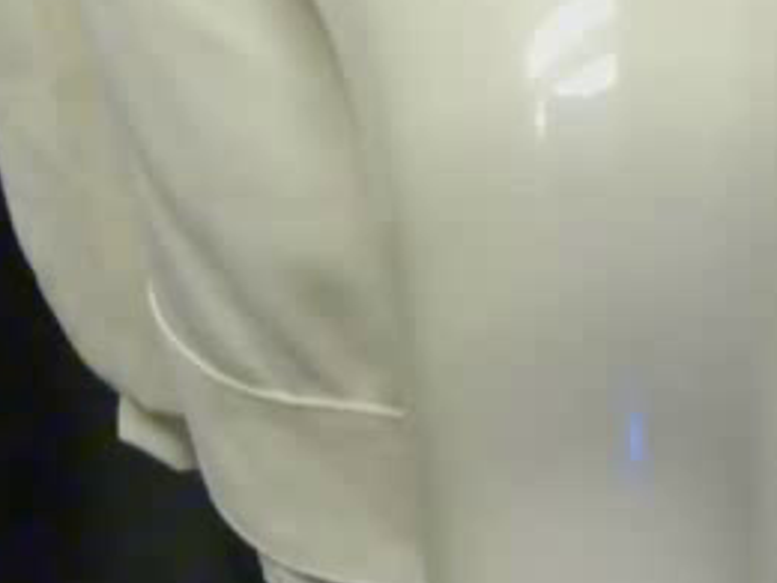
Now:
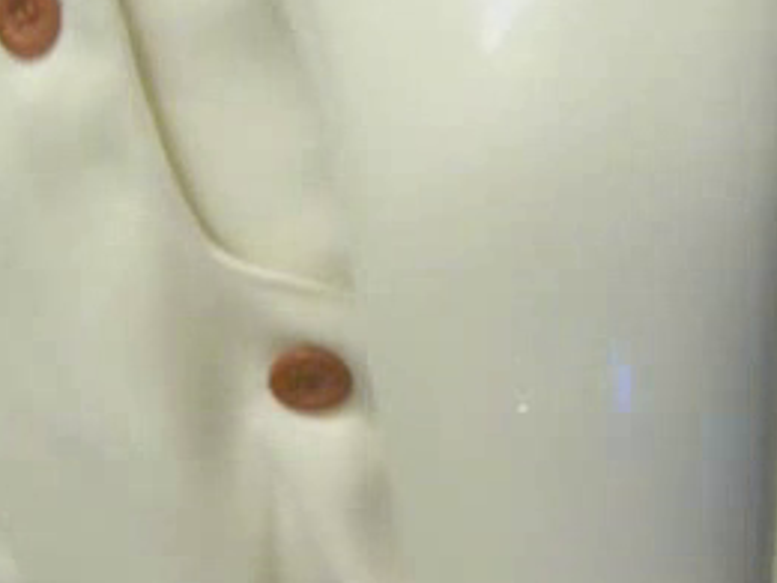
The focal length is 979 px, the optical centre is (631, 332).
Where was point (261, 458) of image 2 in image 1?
out of view
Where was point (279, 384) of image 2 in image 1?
out of view
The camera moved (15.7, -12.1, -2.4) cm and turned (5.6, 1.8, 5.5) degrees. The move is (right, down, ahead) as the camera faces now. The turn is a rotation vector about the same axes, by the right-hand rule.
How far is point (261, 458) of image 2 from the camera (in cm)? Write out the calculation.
Match in image 1: out of view, so can't triangulate
Depth ≈ 16.6 cm
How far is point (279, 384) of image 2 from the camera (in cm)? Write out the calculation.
Match in image 1: out of view, so can't triangulate
Depth ≈ 16.0 cm
